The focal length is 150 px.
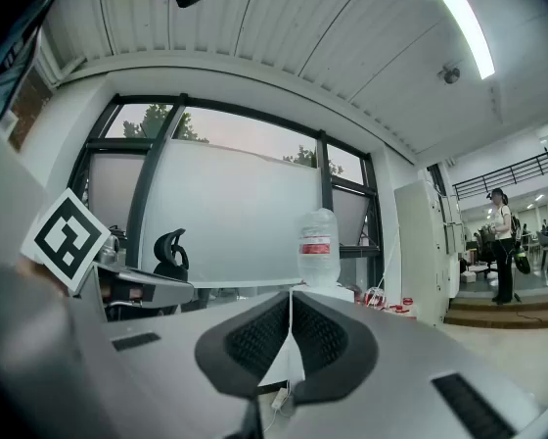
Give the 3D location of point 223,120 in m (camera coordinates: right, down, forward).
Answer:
(-0.554, -1.047, 1.367)

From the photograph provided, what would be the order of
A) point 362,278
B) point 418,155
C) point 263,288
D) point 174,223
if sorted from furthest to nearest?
point 418,155 > point 362,278 > point 263,288 > point 174,223

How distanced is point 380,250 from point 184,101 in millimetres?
2882

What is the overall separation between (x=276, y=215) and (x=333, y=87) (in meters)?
1.635

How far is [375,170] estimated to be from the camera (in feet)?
6.070

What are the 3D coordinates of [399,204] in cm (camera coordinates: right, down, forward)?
(155.5, -18.6, 145.7)

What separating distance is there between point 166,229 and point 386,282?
238.9cm

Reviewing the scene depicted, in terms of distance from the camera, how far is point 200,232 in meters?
1.130

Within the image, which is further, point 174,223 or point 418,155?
point 418,155

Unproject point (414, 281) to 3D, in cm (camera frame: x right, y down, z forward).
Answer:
(154.8, 71.4, 116.0)

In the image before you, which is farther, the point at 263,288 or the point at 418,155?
the point at 418,155

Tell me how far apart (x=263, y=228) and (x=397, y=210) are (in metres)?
1.651

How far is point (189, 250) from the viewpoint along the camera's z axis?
108.4 cm

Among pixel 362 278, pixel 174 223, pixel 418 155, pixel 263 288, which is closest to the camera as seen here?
pixel 174 223

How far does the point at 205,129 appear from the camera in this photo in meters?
1.290

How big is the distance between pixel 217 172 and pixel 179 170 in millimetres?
334

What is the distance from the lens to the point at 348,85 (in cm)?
121.1

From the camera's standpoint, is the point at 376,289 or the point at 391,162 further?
the point at 391,162

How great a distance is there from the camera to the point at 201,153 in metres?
1.220

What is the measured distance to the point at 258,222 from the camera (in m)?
1.292

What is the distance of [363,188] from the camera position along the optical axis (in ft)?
5.707

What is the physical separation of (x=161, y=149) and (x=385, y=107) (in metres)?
2.602

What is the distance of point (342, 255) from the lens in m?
1.434
